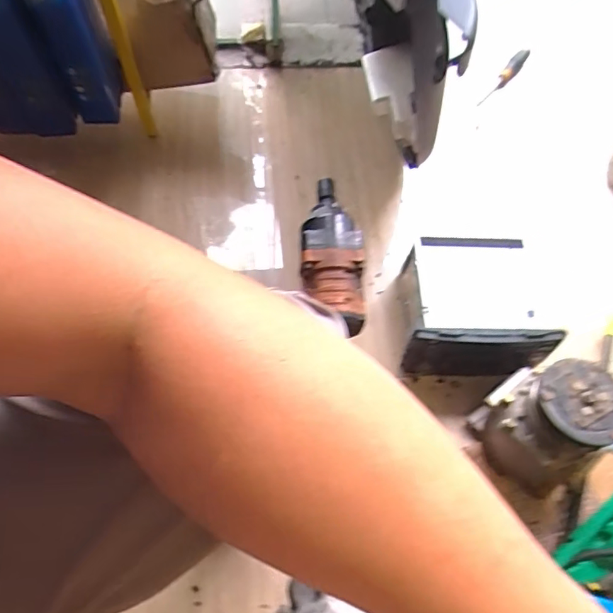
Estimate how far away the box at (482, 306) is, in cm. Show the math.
Edge pixels: (408, 329), (565, 330)
Real span across the line of sight ≈ 24.2 cm
Span in the image = √((565 - 408)² + (330 - 329)²) = 157 px
Focal length ≈ 500 px
Distance = focal length · real span / span in the image = 500 · 24.2 / 157 = 77.1 cm
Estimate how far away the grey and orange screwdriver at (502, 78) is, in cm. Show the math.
Edge pixels: (521, 49), (479, 105)
Real span across the line of sight ≈ 15.1 cm
Span in the image = √((521 - 479)² + (105 - 49)²) = 70 px
Distance = focal length · real span / span in the image = 500 · 15.1 / 70 = 107.9 cm
